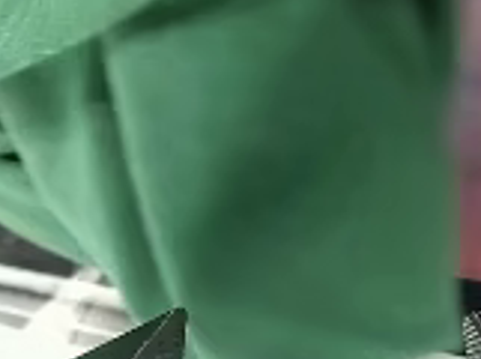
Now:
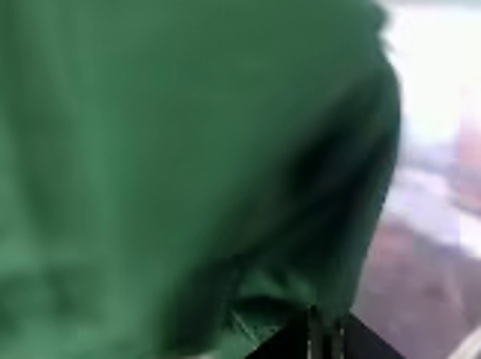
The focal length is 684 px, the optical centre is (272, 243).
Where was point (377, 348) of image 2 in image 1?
on the gripper
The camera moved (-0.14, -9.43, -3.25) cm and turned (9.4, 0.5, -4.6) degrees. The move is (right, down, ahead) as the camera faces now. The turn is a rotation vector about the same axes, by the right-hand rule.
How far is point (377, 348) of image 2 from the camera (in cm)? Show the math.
In image 1: it moves with the camera, so can't triangulate
Depth: about 14.6 cm
